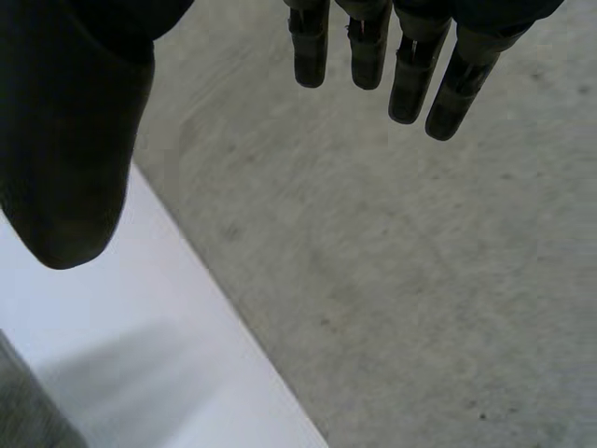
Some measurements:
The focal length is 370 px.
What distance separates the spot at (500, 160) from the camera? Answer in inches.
about 20.4 in
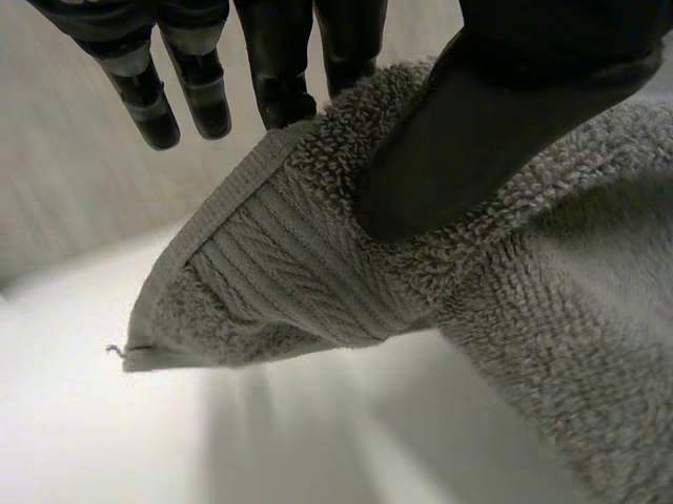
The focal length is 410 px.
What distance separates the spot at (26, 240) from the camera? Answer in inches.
about 22.9 in
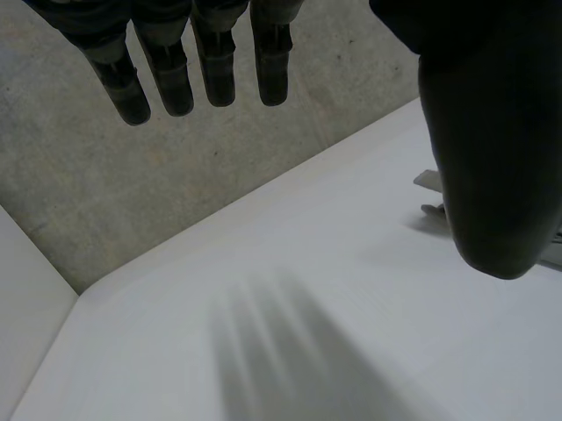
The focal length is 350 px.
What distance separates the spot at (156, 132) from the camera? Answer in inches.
about 24.6 in
